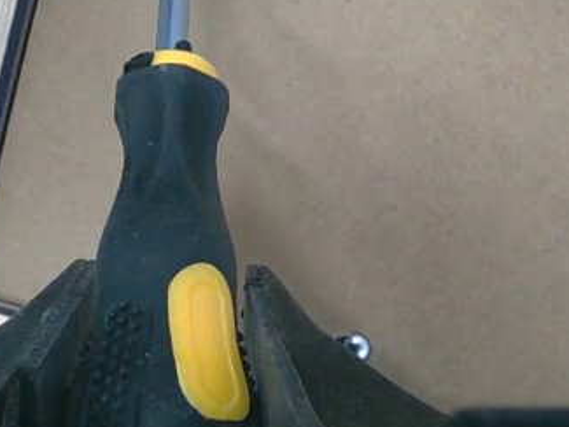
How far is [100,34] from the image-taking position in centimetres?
18.8

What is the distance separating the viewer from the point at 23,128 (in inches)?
7.46

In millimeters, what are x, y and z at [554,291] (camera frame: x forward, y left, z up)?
(189, -63, -18)

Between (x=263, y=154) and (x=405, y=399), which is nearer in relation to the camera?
(x=405, y=399)

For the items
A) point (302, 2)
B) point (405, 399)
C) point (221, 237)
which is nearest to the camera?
point (405, 399)

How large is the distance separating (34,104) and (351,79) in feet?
0.264

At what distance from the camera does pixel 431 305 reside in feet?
0.623

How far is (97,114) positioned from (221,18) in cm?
4.0

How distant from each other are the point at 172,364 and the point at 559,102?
12.4 centimetres

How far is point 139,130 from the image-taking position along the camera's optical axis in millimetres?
124

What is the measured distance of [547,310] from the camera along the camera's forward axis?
0.189 meters

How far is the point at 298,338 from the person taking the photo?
104 millimetres

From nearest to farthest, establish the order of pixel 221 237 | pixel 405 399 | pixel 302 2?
pixel 405 399
pixel 221 237
pixel 302 2

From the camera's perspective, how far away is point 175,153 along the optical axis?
12.2 centimetres

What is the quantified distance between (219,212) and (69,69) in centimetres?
8.7

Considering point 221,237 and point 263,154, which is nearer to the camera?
point 221,237

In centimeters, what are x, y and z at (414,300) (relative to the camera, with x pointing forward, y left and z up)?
(19.0, -3.1, -2.1)

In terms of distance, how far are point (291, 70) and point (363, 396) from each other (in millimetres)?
116

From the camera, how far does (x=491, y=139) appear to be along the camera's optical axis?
0.187 m

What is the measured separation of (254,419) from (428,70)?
0.111m

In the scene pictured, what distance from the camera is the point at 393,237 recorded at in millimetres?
189

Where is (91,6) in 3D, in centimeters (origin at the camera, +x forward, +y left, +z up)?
(18.7, 4.9, 5.3)

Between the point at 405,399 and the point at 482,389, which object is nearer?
the point at 405,399
